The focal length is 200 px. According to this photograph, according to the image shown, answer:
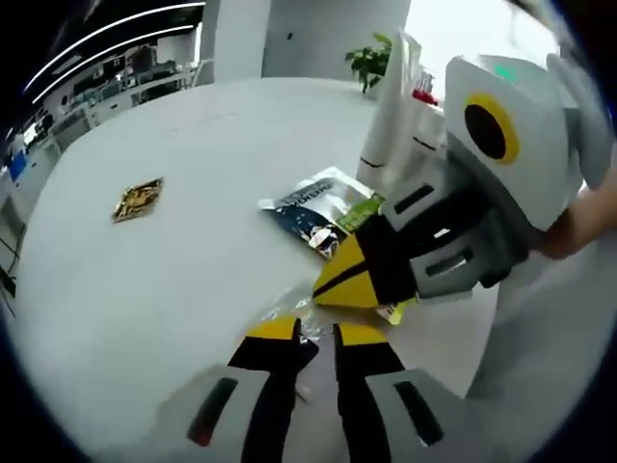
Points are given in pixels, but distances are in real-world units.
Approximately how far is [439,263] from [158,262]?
0.195 meters

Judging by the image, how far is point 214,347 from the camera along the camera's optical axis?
0.103m

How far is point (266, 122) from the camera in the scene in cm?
34.1

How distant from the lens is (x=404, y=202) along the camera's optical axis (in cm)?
11.1

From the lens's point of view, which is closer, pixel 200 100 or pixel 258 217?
pixel 258 217

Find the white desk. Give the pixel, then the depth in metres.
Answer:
(174, 270), 0.131 metres

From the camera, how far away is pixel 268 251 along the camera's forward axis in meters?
0.159

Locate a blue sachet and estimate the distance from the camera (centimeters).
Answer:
(318, 204), 19.6 centimeters

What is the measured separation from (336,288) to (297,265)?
44 millimetres

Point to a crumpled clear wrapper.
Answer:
(290, 311)

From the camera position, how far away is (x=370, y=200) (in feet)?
0.703

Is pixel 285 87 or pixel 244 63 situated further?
pixel 244 63

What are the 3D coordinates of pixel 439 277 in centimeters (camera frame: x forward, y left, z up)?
(8.4, -6.1, -2.2)

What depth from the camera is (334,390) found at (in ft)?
0.319

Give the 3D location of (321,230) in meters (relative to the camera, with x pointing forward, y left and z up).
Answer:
(0.176, -0.007, 0.001)

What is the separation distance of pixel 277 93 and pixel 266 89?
9.1cm

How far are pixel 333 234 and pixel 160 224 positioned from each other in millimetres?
165

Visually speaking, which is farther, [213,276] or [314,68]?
[314,68]

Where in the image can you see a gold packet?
(138,198)

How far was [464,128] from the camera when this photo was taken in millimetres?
61

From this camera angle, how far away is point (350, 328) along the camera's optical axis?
0.096 meters
